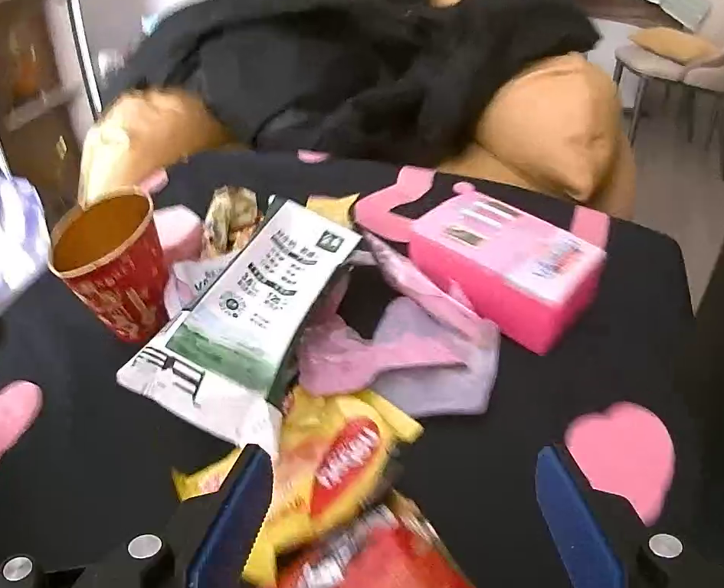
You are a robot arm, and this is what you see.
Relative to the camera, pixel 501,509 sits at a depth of 197 mm.
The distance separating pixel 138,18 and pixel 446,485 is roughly 2334 mm.
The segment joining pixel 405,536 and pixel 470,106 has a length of 457 mm.
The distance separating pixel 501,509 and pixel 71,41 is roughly 1974 mm.
